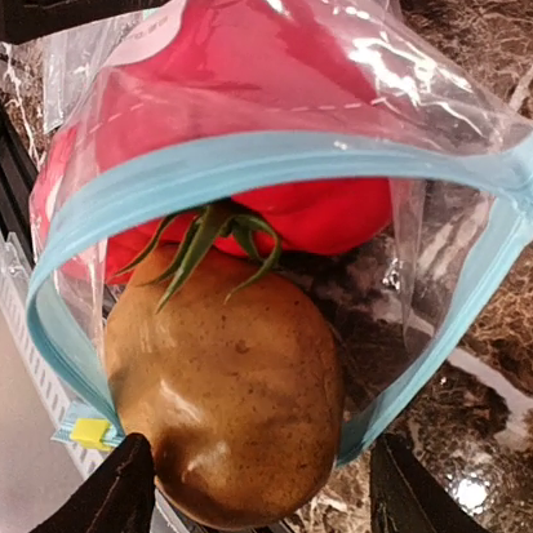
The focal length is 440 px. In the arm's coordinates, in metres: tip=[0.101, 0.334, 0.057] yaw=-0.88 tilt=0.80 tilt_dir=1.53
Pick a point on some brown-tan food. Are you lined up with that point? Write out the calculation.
Brown-tan food: pixel (230, 387)
Spot straight below the gripper: (262, 458)
Gap right in the picture: about -0.005 m
Gap up in the picture: about 0.017 m
Picture right, in the arm's axes = (cos(yaw), sin(yaw)) = (cos(-0.88), sin(-0.88)) = (0.637, -0.771)
Picture up, in the arm's axes = (-sin(yaw), cos(yaw)) = (0.771, 0.637)
Move = gap right * picture right + gap up * picture up = -0.005 * (0.637, -0.771) + 0.017 * (0.771, 0.637) = (0.010, 0.015) m
Goal = tip + move = (0.101, 0.334) + (0.010, 0.015) = (0.111, 0.349) m
Length of the move = sqrt(0.010^2 + 0.015^2) = 0.018 m
Lined up (within 0.02 m)? 0.018 < 0.02, so yes
